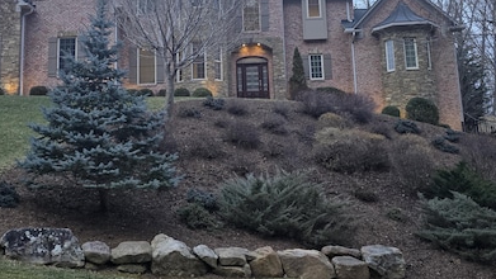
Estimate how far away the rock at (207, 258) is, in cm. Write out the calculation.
Opposite edges: (194, 246), (217, 267)
Physical span: about 35.5 cm
Apparent span = sqrt((217 - 194)^2 + (267 - 246)^2) = 31 px
Focal length: about 500 px
Distance = focal length * physical span / apparent span = 500 * 35.5 / 31 = 572.6 cm
